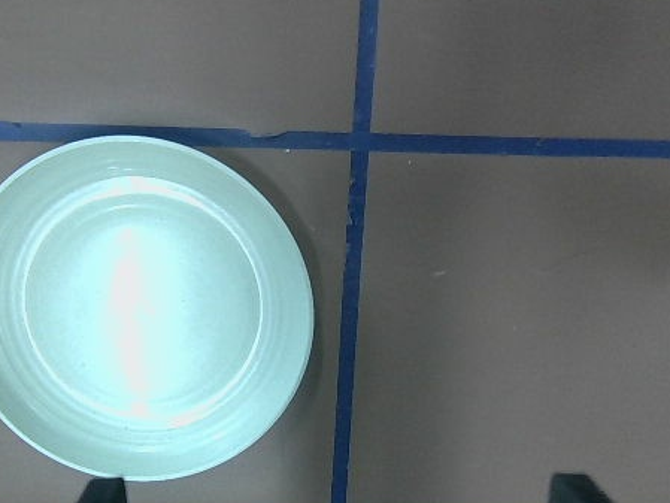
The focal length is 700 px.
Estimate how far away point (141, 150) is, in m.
0.370
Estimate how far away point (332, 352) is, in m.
0.423
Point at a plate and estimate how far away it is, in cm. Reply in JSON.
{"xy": [133, 308], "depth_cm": 40.6}
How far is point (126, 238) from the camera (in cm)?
39.4
